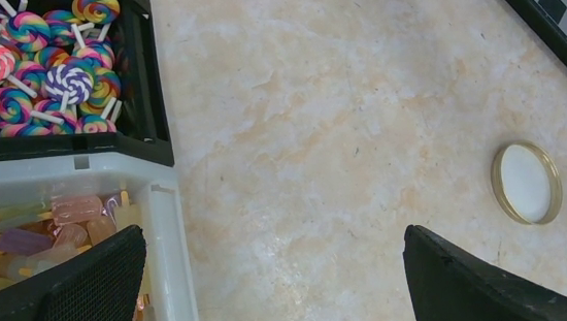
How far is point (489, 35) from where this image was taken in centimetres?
48.9

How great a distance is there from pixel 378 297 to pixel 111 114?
0.794ft

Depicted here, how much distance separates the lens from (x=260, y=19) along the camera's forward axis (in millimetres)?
376

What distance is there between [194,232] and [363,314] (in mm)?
147

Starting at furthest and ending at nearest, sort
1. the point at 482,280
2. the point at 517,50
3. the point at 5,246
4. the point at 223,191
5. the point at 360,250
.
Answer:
the point at 517,50 > the point at 360,250 > the point at 223,191 > the point at 5,246 > the point at 482,280

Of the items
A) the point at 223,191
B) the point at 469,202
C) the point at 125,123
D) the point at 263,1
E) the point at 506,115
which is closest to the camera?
the point at 125,123

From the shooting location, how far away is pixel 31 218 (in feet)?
0.797

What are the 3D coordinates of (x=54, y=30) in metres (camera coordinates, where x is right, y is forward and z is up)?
(-0.145, 0.279, 0.082)

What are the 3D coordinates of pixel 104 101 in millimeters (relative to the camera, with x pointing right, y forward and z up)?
(-114, 284, 37)

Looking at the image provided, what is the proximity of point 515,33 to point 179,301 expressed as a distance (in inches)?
18.40

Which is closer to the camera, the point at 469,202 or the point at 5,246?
the point at 5,246

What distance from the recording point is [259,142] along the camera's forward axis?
0.346 metres

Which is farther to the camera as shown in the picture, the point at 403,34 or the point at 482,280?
the point at 403,34

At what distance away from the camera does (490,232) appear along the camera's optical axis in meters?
0.416

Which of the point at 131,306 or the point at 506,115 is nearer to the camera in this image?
the point at 131,306

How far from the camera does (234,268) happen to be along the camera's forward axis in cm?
31.2

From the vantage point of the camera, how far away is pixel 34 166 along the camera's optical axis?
0.208m

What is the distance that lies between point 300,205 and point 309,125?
68 millimetres

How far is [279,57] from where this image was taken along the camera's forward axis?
37.4 cm

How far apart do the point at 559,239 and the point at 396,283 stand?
20.9 centimetres

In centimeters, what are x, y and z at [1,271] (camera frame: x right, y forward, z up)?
(-15.3, 23.4, -6.0)

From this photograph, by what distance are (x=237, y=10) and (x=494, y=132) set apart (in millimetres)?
281

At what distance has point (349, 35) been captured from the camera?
41.0 centimetres
